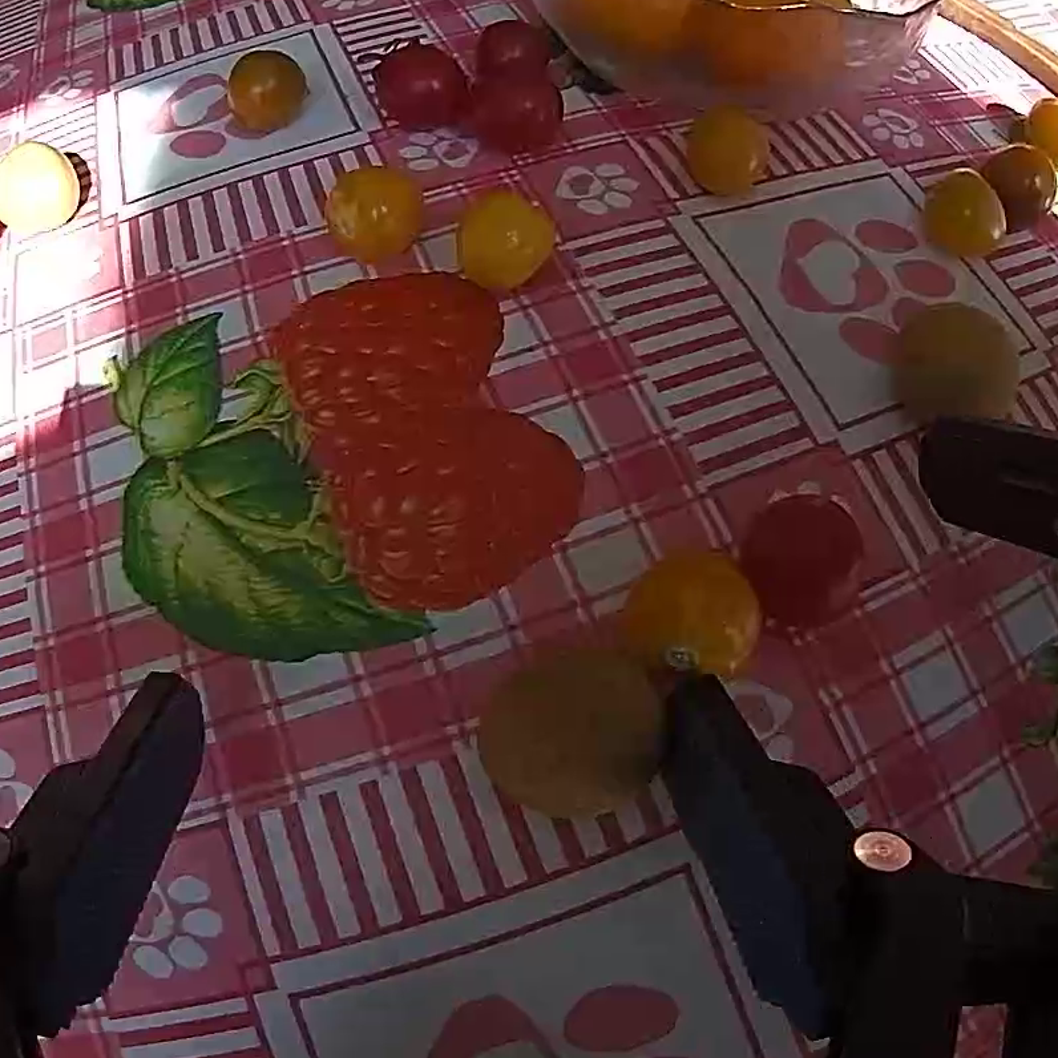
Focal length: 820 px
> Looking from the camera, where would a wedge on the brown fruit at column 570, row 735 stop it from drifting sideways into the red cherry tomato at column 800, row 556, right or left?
right
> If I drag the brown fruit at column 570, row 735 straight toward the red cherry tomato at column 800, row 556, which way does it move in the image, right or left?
right
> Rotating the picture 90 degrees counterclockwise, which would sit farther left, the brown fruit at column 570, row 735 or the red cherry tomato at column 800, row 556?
the red cherry tomato
